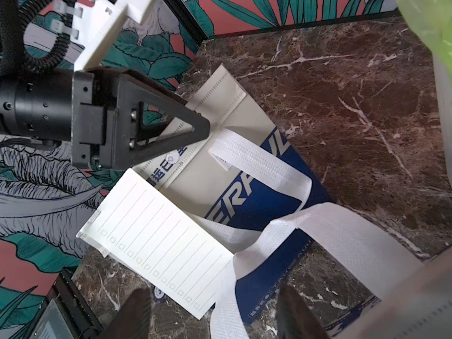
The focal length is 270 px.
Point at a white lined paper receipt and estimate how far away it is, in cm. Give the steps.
Pixel: (157, 249)
Edges: (140, 275), (186, 215)
Apparent span = √((186 − 140)² + (275 − 215)²) = 76 px
Real span ≈ 6.9 cm
Distance from the camera = focal length × real span ÷ apparent span = 270 × 6.9 ÷ 76 = 24.5 cm
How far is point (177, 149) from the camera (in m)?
0.24
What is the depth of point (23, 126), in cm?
20.5
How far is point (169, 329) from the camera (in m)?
0.45
